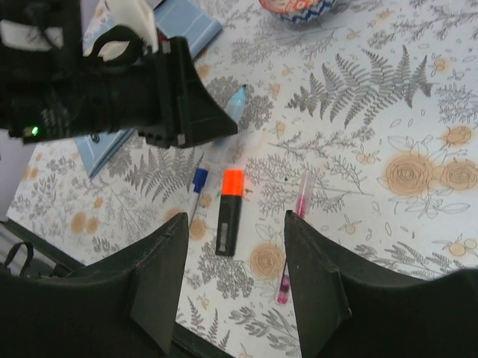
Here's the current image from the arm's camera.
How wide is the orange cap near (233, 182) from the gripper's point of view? The orange cap near (233, 182): about 25 mm.
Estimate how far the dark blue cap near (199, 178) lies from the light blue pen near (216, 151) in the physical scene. Best guess: 46 mm.
